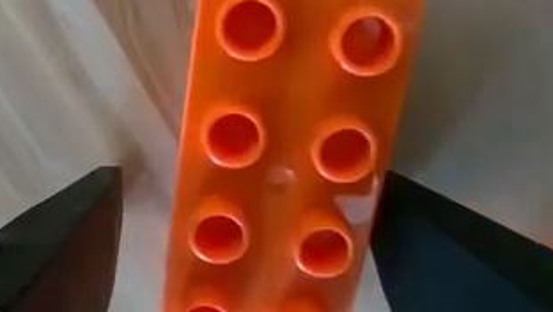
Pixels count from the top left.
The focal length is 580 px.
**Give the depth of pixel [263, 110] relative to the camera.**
Estimated at 8.4 centimetres.

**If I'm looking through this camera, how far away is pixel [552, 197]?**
Roughly 11.3 centimetres from the viewpoint.

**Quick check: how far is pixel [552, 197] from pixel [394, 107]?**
Best guess: 4.6 centimetres.

